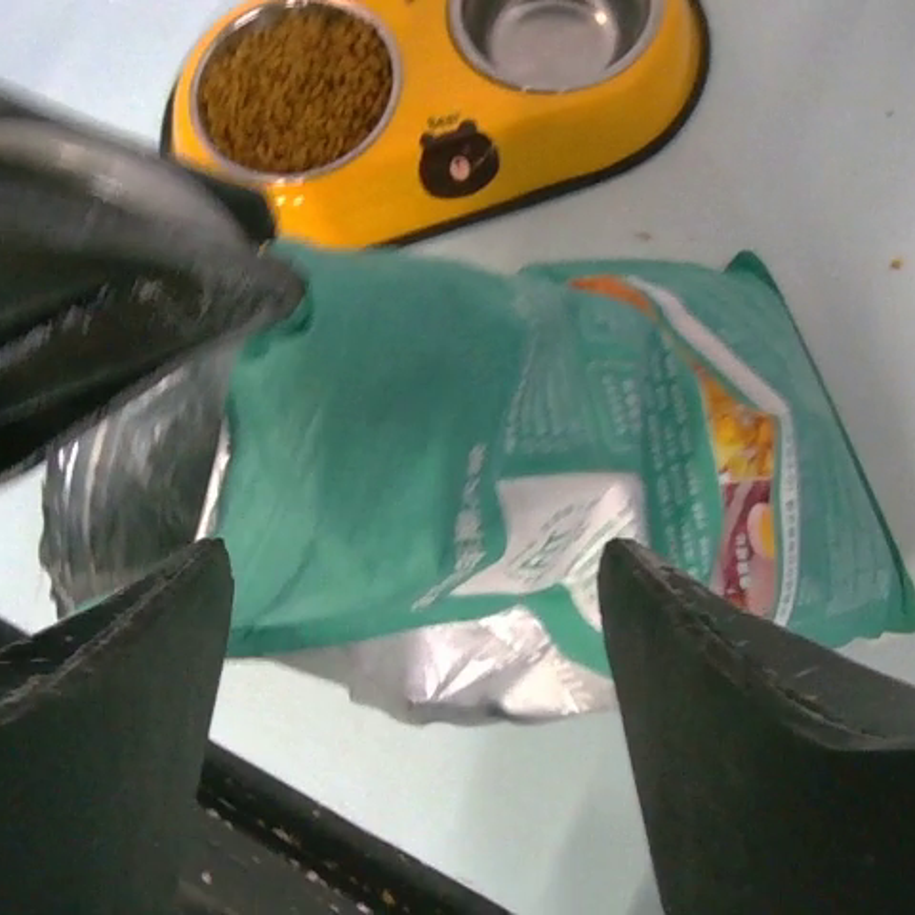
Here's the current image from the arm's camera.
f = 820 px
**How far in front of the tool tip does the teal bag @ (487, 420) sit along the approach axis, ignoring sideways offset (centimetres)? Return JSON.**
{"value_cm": 7.2}

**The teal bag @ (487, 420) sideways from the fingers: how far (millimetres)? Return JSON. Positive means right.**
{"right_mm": 19}

